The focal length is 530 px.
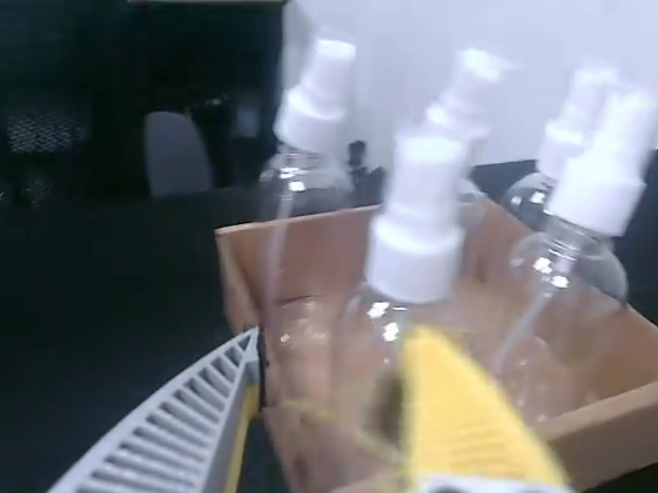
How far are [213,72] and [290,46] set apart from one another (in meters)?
0.26

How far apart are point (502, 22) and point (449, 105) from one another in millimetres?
972

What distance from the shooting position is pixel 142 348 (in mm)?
272

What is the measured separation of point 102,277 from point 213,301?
70mm

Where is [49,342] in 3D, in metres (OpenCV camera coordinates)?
(-0.143, 0.049, 0.273)

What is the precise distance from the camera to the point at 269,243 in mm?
265

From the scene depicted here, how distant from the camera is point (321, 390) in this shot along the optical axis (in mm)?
249

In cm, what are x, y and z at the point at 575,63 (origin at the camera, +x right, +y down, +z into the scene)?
(40.4, -30.0, 88.6)

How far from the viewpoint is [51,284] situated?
31.0cm

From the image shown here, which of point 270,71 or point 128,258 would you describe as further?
point 270,71

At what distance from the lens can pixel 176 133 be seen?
2.198ft

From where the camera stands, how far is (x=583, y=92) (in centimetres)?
19.3

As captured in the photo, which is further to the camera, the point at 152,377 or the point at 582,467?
the point at 152,377

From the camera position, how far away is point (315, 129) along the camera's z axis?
23.3 cm

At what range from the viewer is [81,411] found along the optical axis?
23.9 cm

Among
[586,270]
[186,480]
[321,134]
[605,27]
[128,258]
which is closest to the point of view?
[186,480]

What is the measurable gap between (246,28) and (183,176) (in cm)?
113.7

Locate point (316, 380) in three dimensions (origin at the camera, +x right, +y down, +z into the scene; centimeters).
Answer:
(-0.6, 6.4, 25.3)

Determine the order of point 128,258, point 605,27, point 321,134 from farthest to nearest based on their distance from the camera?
1. point 605,27
2. point 128,258
3. point 321,134

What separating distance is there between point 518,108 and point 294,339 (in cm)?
90.6

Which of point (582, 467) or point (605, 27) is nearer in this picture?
point (582, 467)

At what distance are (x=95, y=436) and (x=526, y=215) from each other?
215 mm

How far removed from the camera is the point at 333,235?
0.27 m
